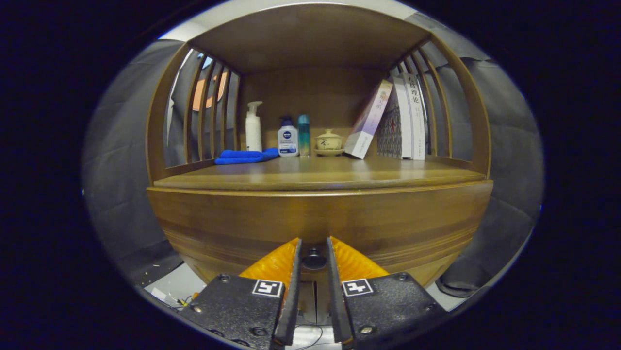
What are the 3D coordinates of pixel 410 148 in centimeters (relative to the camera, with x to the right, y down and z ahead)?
(22.4, -7.9, 30.9)

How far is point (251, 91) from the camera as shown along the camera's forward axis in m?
0.42

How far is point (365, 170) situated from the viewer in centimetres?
19.0

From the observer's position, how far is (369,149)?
47.3 cm

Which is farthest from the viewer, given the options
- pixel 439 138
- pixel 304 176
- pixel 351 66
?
pixel 351 66

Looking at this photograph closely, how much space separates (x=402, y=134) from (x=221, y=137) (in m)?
0.47

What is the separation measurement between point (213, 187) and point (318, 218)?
0.12 metres

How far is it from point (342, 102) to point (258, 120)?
0.27 m

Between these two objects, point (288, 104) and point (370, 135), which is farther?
point (288, 104)

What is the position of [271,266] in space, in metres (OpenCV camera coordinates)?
(-0.030, 0.071, 0.089)

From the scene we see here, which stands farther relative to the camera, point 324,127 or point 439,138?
point 324,127

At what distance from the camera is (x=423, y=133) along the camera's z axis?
0.960 feet

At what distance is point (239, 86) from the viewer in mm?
405

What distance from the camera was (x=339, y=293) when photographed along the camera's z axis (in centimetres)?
5.9

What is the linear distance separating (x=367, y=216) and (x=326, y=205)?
0.04m

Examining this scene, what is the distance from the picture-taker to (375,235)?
5.32 inches

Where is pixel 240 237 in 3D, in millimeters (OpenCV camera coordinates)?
(-79, 74, 142)

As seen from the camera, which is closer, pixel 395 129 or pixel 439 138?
pixel 439 138

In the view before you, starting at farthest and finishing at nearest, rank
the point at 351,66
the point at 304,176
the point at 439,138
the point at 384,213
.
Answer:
the point at 351,66 → the point at 439,138 → the point at 304,176 → the point at 384,213

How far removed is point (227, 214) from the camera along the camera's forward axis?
5.37 inches

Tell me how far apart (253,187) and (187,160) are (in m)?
0.24

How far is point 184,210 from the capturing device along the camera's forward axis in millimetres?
139

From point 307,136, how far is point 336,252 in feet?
1.30
